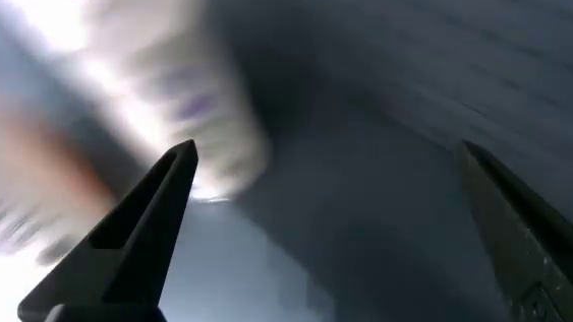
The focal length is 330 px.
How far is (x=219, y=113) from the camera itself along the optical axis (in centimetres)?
23.0

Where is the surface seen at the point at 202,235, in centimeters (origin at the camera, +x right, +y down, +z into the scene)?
(-6.6, 5.9, 26.5)

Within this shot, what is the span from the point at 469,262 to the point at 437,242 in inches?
1.02

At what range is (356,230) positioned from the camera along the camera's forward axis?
0.836 feet

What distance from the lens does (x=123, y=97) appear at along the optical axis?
19.7 centimetres

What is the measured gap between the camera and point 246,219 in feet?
0.88

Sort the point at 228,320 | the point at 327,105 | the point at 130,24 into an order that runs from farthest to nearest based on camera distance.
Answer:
the point at 327,105
the point at 228,320
the point at 130,24

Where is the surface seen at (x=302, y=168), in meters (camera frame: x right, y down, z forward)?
(0.014, 0.006, 0.286)

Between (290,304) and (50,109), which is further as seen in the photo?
(50,109)

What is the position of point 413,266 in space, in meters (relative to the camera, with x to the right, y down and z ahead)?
(0.093, 0.077, 0.239)

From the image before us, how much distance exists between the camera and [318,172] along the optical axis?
0.28 m

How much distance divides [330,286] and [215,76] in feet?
0.54

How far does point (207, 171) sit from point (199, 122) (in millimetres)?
44

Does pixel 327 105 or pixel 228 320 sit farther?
pixel 327 105

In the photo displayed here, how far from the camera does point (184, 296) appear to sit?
0.24 m

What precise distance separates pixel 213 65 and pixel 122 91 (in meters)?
0.06

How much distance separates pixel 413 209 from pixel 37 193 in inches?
10.40

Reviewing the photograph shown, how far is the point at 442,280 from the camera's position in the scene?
233 mm

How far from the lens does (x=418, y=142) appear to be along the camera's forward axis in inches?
11.26

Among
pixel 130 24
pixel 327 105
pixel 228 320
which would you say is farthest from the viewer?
pixel 327 105

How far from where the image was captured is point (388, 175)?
0.27m

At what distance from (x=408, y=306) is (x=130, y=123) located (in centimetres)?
22.1
